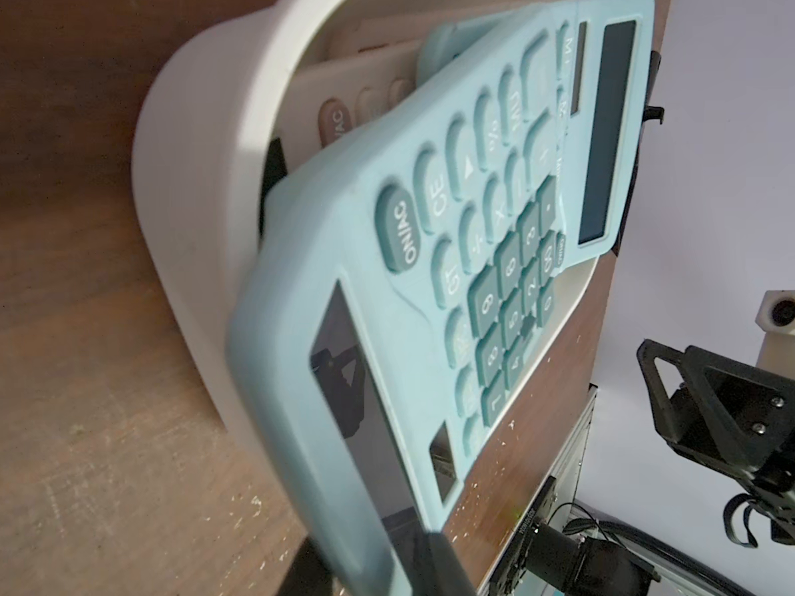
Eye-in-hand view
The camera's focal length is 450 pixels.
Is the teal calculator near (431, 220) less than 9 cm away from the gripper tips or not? Yes
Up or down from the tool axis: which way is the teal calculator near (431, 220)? Up
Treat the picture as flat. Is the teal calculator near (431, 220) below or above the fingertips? Above
